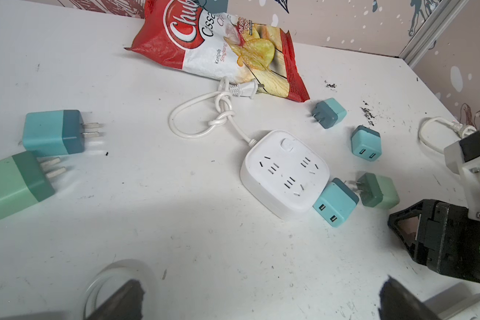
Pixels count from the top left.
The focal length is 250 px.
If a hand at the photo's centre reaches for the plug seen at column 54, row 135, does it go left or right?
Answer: left
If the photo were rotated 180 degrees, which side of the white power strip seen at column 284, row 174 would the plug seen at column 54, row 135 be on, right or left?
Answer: right
